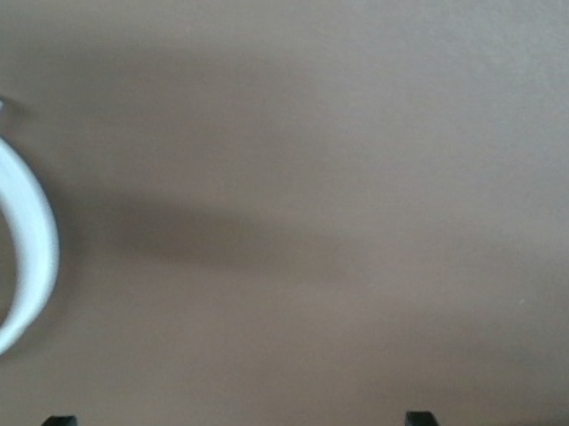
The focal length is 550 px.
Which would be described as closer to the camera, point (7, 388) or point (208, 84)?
point (208, 84)

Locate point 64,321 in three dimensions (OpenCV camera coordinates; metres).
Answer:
(-0.134, 0.066, 0.334)

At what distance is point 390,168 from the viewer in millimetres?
308

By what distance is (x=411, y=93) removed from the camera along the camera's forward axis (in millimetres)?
296

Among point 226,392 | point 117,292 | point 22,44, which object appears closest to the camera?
point 22,44

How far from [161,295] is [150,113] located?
108 millimetres

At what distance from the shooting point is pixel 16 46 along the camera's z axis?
0.285m

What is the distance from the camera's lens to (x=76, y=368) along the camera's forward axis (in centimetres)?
34.4

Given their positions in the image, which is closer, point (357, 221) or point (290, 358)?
point (357, 221)

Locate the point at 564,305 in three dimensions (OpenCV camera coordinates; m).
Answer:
(0.170, 0.057, 0.336)

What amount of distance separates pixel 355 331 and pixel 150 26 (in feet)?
0.690

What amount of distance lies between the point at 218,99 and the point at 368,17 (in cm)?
8.8

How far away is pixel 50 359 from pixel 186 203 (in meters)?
0.136

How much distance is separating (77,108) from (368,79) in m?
0.156

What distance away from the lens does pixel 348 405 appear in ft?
1.167

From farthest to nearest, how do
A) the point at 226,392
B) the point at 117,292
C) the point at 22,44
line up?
1. the point at 226,392
2. the point at 117,292
3. the point at 22,44

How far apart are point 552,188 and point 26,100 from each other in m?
0.295

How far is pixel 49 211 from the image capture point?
31.0 cm

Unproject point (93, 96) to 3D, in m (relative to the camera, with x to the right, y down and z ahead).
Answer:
(-0.102, -0.062, 0.294)

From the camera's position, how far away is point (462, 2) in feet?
0.928

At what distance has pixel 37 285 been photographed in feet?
1.017

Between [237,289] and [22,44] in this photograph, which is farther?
[237,289]

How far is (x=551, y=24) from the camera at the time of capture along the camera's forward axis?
0.942 ft
